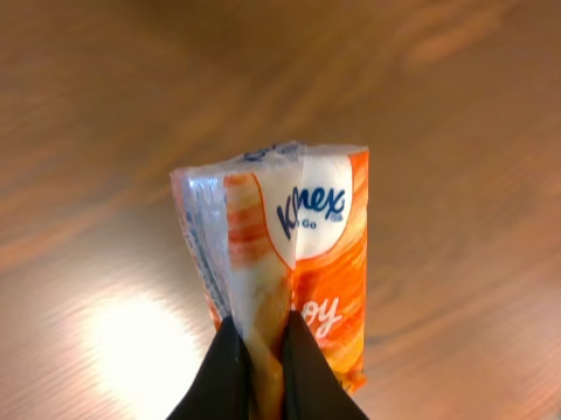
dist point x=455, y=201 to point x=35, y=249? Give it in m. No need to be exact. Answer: approximately 0.34 m
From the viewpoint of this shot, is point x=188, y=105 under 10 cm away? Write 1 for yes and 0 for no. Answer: 0
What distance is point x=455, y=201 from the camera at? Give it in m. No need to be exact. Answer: approximately 0.35 m
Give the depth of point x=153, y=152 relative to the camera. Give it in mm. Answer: approximately 250 mm
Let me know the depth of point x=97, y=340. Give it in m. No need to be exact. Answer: approximately 0.27 m
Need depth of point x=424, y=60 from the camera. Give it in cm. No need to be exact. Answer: approximately 31 cm
